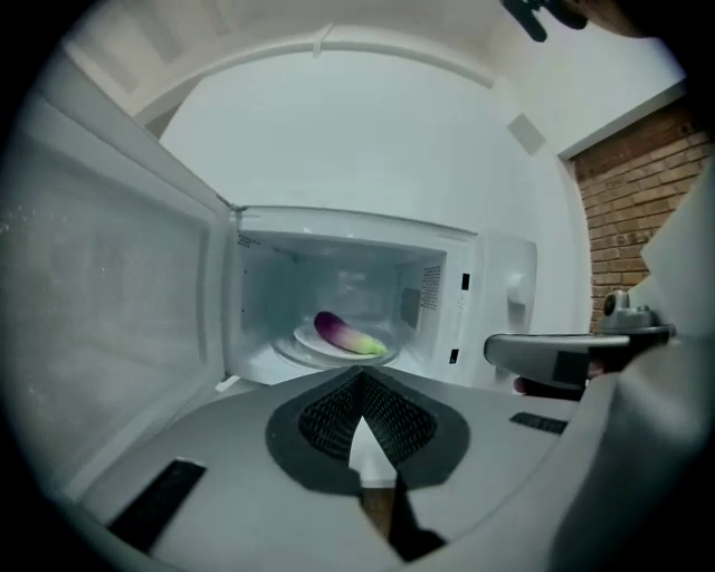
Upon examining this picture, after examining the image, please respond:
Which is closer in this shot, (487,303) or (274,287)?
(487,303)

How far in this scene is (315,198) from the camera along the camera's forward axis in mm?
518

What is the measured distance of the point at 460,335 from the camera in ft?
0.618

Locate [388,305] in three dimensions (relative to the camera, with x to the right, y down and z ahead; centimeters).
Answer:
(7.9, 5.6, 44.8)

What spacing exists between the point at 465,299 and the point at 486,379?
0.349 feet

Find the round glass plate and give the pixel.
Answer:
[307,341]

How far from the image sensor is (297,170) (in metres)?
0.518

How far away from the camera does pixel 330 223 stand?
0.184 meters

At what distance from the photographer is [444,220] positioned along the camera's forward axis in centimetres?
53.2

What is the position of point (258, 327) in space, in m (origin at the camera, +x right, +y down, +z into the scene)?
(-0.170, 0.073, 0.257)

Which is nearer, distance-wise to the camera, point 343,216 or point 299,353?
point 343,216

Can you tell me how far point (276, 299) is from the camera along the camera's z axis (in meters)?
0.323

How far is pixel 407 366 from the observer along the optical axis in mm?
225

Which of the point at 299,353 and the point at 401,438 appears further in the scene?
the point at 299,353

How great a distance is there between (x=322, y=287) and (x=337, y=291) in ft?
0.140

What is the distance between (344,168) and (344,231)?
19.35 inches

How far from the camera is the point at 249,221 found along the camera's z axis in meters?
0.180

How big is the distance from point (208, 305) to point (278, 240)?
0.125 meters
